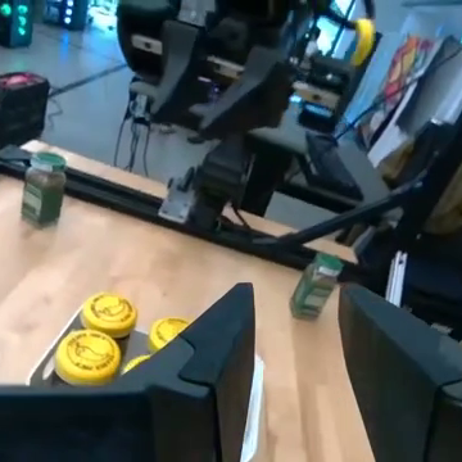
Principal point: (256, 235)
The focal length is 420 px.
**x, y, z in m of the green-lidded spice jar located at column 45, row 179 relative to the camera (x right, y up, z backward)?**
(-0.301, 0.081, -0.591)

